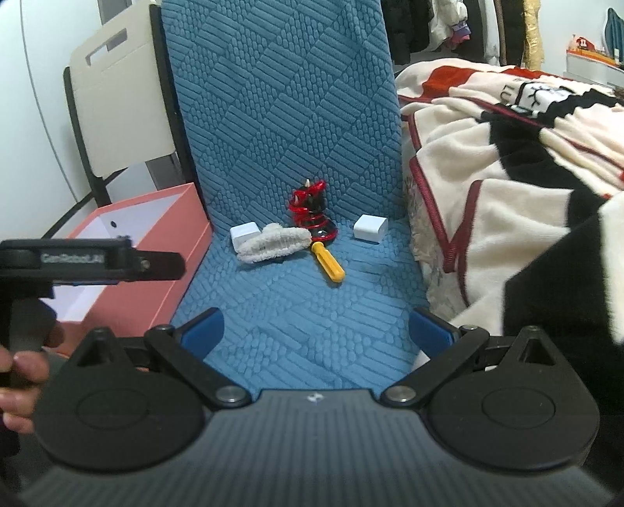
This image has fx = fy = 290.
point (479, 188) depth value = 21 centimetres
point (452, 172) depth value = 27 centimetres
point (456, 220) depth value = 24 centimetres
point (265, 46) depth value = 36 centimetres
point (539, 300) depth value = 12 centimetres
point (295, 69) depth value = 38 centimetres
